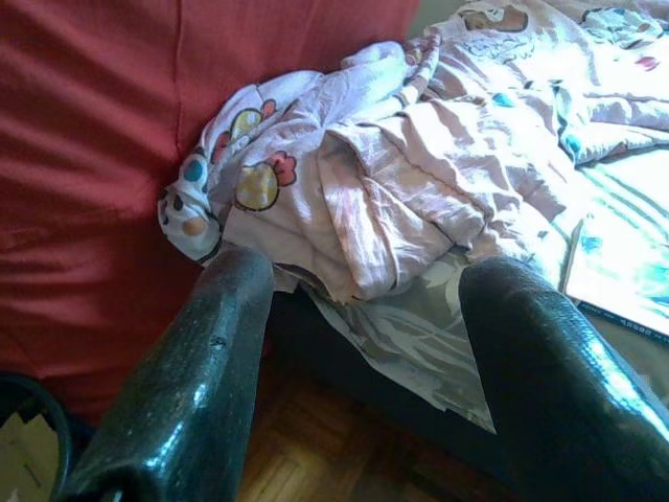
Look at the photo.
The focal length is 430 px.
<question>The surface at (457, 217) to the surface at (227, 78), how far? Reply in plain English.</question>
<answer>approx 0.363 metres</answer>
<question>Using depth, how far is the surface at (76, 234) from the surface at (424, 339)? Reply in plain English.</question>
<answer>I get 0.451 metres.</answer>
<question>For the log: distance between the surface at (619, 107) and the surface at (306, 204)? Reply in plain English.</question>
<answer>Around 0.601 metres, point to point.</answer>
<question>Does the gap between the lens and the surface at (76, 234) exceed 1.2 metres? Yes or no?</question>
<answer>No.</answer>
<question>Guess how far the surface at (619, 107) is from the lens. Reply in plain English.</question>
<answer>Approximately 0.729 metres.</answer>
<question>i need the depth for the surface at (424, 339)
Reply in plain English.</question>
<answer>Close to 0.571 metres.</answer>
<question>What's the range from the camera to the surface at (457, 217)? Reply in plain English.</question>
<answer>About 0.511 metres.</answer>
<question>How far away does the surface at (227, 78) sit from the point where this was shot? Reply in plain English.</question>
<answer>0.576 metres, roughly.</answer>
